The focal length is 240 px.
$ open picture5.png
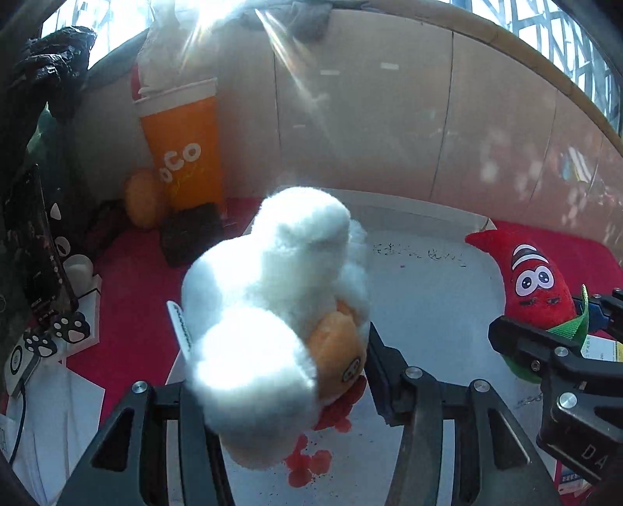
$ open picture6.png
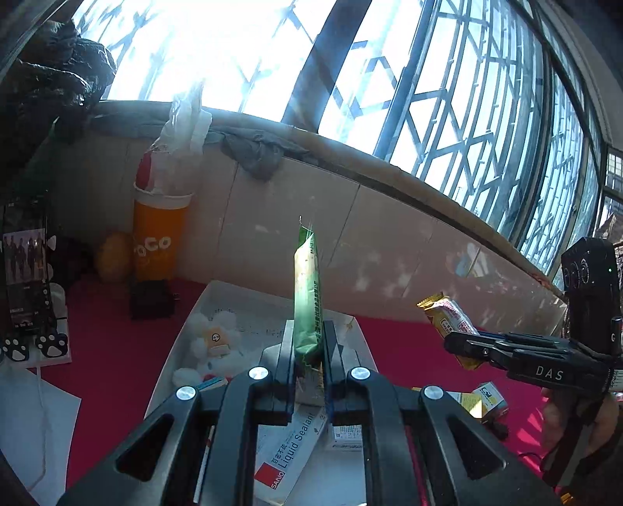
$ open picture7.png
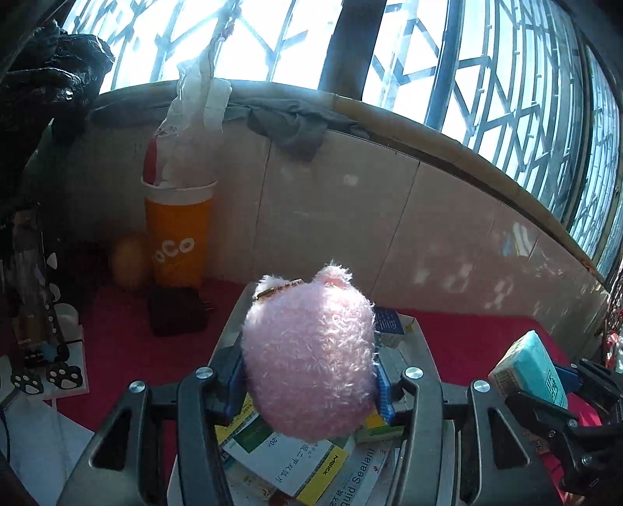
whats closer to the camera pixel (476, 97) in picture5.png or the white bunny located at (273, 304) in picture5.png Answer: the white bunny located at (273, 304) in picture5.png
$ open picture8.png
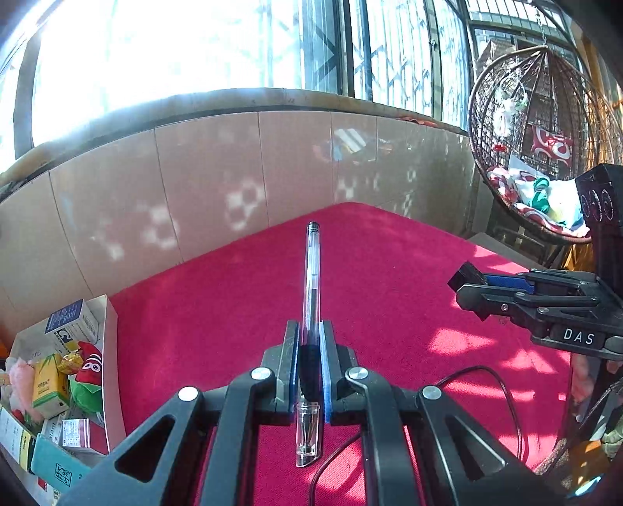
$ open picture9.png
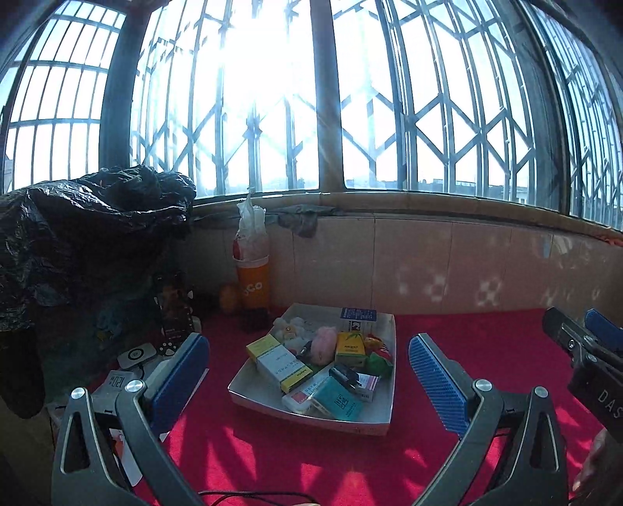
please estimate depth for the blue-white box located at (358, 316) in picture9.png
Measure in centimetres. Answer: around 50.7 cm
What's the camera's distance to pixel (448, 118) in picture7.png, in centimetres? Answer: around 45.1 cm
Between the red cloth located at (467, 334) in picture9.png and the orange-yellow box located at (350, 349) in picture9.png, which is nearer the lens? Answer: the orange-yellow box
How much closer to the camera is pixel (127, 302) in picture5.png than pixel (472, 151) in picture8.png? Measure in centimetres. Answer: 62.5 cm
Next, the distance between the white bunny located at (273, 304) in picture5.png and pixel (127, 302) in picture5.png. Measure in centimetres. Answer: around 22.1 cm
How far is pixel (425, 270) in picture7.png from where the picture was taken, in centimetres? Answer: around 37.6 cm
